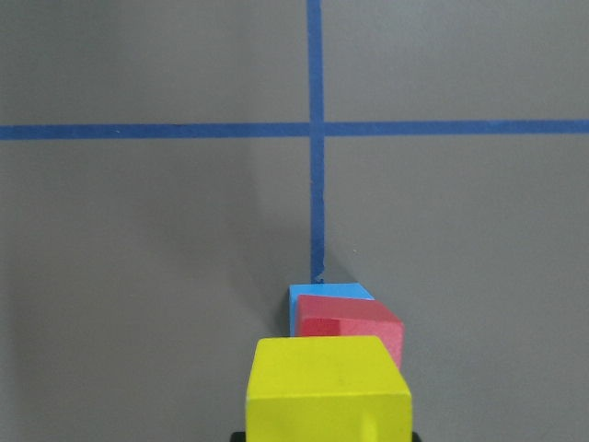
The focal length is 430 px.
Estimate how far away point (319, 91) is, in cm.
28.3
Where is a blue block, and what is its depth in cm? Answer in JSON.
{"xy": [352, 290], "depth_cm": 27.5}
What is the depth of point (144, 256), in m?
0.288
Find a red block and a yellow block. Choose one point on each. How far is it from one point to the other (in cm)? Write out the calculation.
Red block: pixel (322, 315), depth ~ 20.3 cm
Yellow block: pixel (334, 389), depth ~ 13.6 cm
Offset in the image plane ~ 0.9 cm
Depth offset = 20.3 - 13.6 = 6.7 cm
Total distance = sqrt(offset in the image plane**2 + depth offset**2) = sqrt(0.9**2 + 6.7**2) = 6.8 cm
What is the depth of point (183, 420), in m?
0.294
